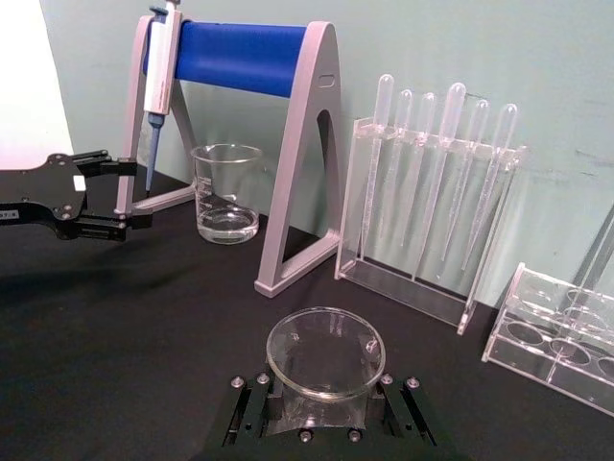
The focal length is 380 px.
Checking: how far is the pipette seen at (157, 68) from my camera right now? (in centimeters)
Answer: 45.1 centimeters
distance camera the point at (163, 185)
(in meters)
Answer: 0.692 meters
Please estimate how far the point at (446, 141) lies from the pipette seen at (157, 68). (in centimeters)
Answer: 34.4 centimeters
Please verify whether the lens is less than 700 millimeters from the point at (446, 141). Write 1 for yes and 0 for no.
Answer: 1
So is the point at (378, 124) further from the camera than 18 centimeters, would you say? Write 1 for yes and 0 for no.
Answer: 1
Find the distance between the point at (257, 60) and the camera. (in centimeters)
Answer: 39.6 centimeters
